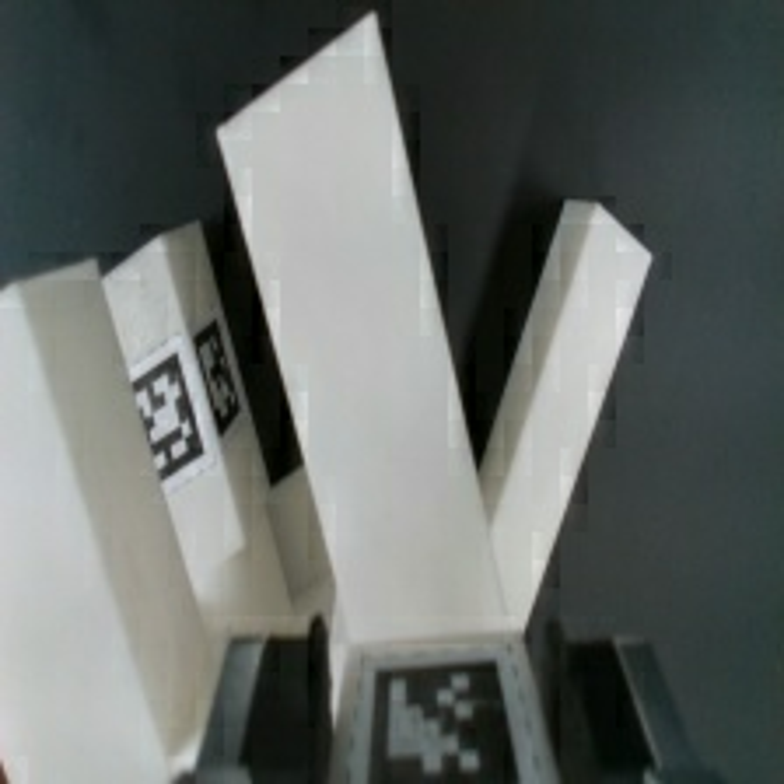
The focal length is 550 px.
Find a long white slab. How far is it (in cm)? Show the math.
Location: (593, 274)
Opposite edges: (504, 396), (594, 426)
Apparent span = √((594 - 504)² + (426 - 396)²) = 95 px
Actual span ≈ 3.1 cm
Distance from the camera = focal length × actual span / apparent span = 550 × 3.1 / 95 = 17.9 cm
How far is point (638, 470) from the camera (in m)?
0.211
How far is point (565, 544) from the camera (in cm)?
21.4
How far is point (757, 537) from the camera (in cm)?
21.7
